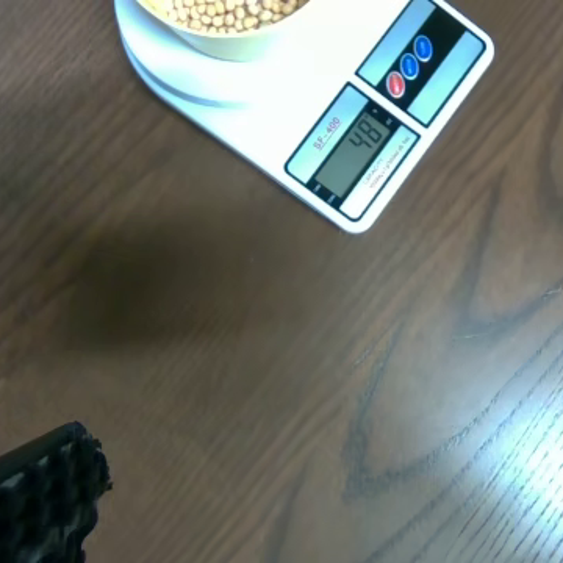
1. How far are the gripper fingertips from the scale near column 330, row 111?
about 25.1 cm
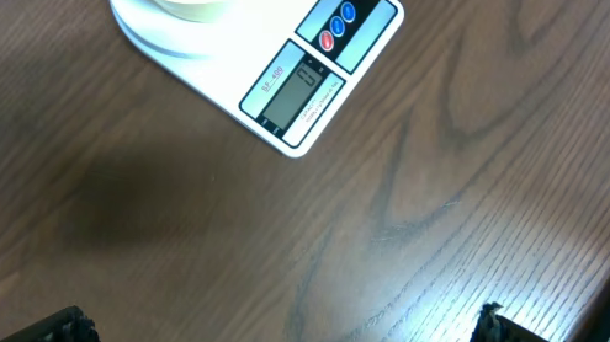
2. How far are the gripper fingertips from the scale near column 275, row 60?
about 24.9 cm
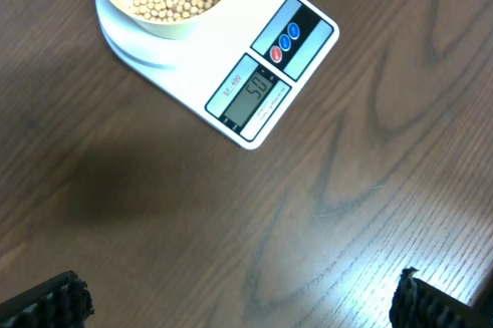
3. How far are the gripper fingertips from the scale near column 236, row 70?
about 25.1 cm
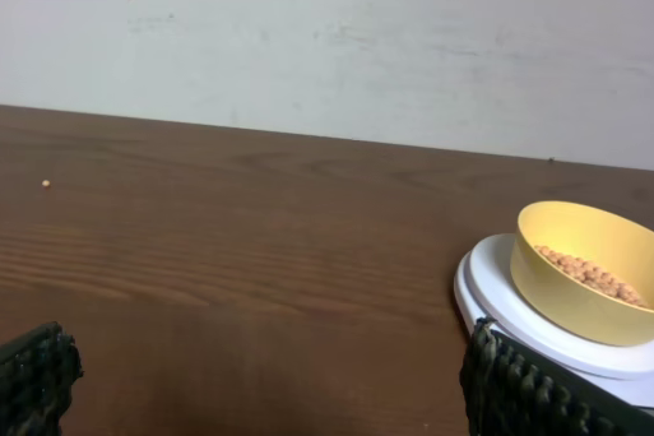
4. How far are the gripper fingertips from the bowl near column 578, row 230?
about 34.2 cm
